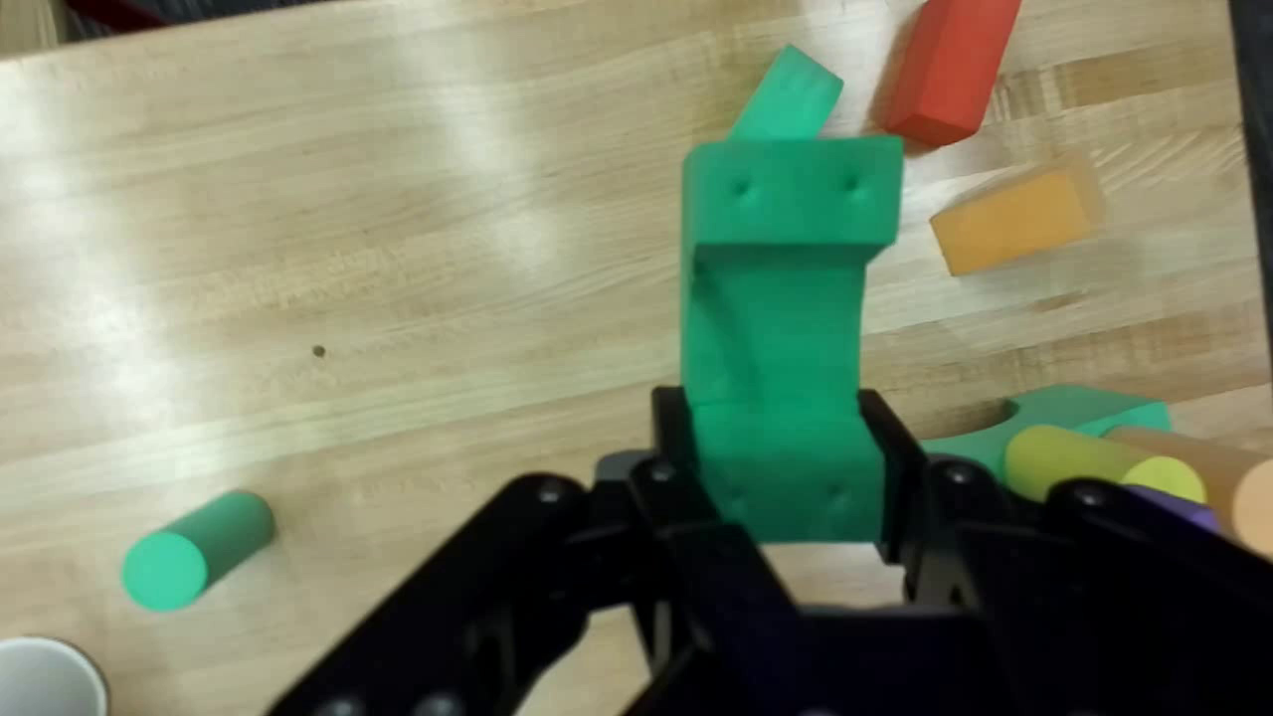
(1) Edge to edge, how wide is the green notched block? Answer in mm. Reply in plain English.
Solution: About 37 mm, judging by the image.
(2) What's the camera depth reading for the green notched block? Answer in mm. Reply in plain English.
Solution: Somewhere near 151 mm.
